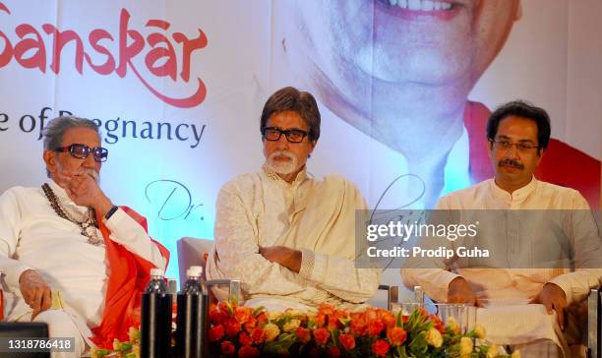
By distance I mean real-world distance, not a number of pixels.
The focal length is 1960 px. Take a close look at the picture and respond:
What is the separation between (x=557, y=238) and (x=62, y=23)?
10.1 feet

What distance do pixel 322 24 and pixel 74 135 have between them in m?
1.66

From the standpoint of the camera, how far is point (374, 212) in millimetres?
11185

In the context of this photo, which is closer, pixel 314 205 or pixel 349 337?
pixel 349 337

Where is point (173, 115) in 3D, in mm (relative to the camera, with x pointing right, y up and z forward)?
(-709, 353, 10925)

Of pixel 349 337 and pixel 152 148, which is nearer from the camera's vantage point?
pixel 349 337

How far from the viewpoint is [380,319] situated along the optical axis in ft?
20.7

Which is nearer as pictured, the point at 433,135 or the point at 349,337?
the point at 349,337

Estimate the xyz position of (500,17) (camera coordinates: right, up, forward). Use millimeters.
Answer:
(1174, 954, 11574)

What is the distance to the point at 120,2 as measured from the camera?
10846 mm

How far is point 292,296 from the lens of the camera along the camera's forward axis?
1030 centimetres

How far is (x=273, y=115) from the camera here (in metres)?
10.9

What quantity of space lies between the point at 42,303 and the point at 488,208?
2945mm

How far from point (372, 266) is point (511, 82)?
1569mm

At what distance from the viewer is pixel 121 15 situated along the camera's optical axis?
10.8m

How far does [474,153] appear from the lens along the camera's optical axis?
1140 cm

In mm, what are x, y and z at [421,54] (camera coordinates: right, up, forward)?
(702, 725, 11444)

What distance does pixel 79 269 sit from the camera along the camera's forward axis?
10226mm

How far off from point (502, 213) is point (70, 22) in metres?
2.72

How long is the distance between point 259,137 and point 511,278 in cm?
165

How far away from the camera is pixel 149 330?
5628 millimetres
